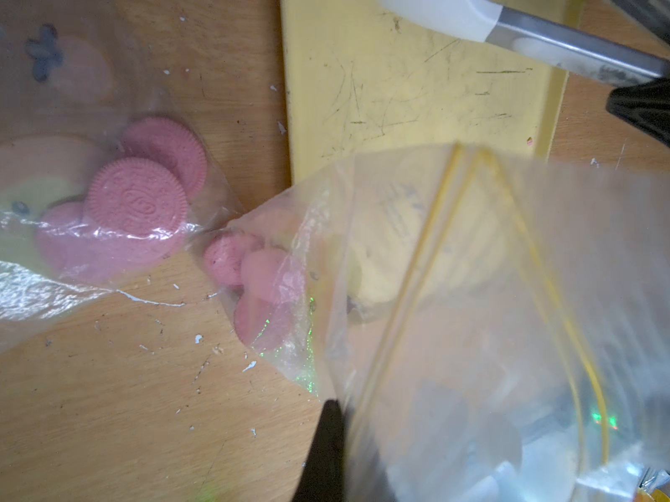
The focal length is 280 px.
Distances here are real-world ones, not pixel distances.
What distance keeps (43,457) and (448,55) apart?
0.379 m

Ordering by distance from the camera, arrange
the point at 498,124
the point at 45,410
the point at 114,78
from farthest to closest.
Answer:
the point at 498,124
the point at 45,410
the point at 114,78

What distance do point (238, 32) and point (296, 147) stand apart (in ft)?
0.206

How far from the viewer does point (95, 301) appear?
0.172 m

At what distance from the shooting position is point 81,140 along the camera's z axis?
0.145 meters

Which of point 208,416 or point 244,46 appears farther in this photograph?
point 208,416

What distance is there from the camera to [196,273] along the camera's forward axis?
0.188m

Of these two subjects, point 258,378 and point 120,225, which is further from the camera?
point 258,378

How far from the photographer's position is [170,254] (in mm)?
175

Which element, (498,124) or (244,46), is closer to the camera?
(244,46)

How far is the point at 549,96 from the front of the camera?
0.241m

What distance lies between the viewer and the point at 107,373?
0.188 metres

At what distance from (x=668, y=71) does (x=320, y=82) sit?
177mm

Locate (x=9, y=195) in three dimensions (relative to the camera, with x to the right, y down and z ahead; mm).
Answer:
(-161, -26, 140)

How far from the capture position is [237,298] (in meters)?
0.196

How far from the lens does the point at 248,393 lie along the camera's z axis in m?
0.233

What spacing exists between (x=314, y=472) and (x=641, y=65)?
219 millimetres

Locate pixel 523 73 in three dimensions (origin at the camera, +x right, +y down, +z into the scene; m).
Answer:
(0.150, -0.133, 0.225)

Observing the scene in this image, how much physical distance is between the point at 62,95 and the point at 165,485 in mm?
270

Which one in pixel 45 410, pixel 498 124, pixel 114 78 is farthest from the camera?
pixel 498 124

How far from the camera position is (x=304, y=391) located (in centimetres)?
25.3

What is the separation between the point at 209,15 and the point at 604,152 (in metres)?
0.376

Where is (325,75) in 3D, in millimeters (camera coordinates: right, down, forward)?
(-6, -101, 174)
